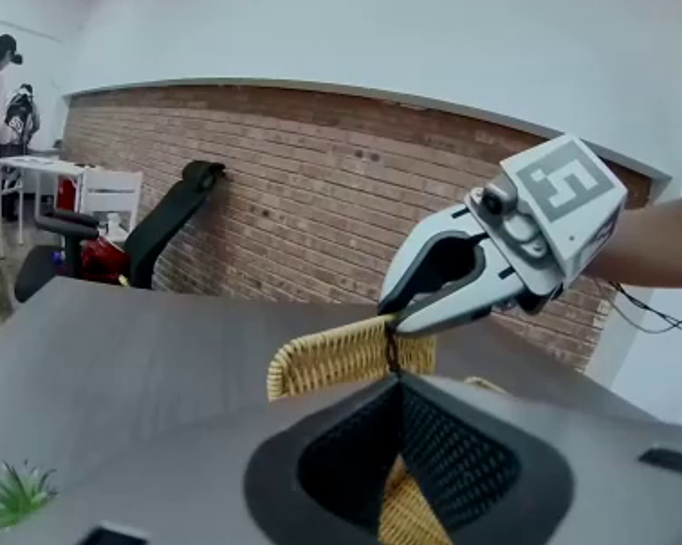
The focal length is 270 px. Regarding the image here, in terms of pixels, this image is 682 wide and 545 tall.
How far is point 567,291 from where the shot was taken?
0.800 m

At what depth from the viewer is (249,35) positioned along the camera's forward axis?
40.04 inches

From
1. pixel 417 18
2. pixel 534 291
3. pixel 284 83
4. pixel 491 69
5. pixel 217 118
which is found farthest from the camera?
pixel 217 118

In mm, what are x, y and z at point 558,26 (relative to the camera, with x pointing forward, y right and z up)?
(511, 702, 832)

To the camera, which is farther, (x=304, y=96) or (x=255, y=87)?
(x=255, y=87)

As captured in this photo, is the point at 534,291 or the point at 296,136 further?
the point at 296,136

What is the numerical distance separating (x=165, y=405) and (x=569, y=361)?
1.239 m

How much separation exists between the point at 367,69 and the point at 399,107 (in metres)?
0.198

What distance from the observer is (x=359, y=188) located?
1071 mm

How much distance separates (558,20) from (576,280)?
96.2 cm

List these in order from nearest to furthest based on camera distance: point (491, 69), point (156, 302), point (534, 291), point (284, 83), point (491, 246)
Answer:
point (534, 291), point (491, 246), point (156, 302), point (491, 69), point (284, 83)

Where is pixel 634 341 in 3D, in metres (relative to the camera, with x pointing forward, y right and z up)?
(0.573, 0.924, -0.265)

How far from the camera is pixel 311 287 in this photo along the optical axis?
1253 mm

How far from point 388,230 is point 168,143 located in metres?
1.538

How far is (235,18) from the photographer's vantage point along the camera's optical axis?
3.415ft

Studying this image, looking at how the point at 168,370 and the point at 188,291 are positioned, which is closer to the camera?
the point at 168,370

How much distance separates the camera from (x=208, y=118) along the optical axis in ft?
4.471

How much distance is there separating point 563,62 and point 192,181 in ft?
5.375

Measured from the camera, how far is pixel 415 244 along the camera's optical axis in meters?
0.215

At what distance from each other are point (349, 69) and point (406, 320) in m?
1.033

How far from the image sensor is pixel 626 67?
439 millimetres

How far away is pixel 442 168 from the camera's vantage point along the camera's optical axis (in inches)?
36.14

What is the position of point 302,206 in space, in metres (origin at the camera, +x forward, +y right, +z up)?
(1.197, -0.177, 0.289)
